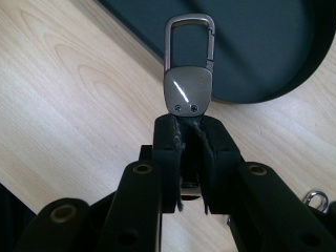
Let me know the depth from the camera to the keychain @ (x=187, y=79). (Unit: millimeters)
I'd say 92 millimeters.

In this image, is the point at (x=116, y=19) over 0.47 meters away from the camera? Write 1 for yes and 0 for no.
0

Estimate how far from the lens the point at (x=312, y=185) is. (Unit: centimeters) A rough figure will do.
I'd estimate 23 centimeters.

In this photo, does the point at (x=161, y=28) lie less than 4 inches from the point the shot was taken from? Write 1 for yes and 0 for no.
0

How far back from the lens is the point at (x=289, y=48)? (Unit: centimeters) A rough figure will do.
Estimated at 22 centimeters.

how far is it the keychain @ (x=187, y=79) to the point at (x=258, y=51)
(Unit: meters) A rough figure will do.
Best guess: 0.16 meters.

